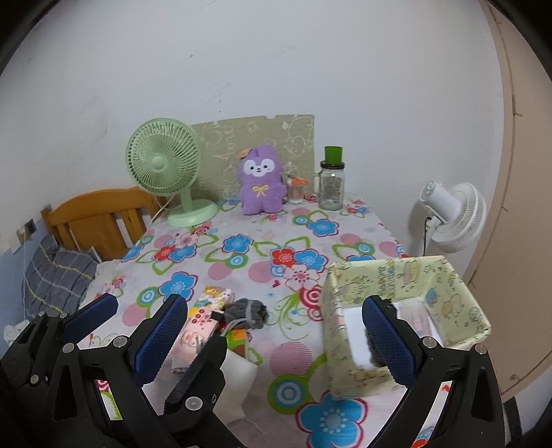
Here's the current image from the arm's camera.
Which object has the greater depth, the white fan at pixel <453, 220> or the green fan at pixel <164, 156>?
A) the white fan B) the green fan
Answer:
A
Work out how far the green lid is from the camera's viewpoint.
A) 37.7 cm B) 55.1 cm
Answer:
B
Tell me if the purple plush would slide into a 9 cm opening without touching the sides.
A) No B) Yes
Answer:
A
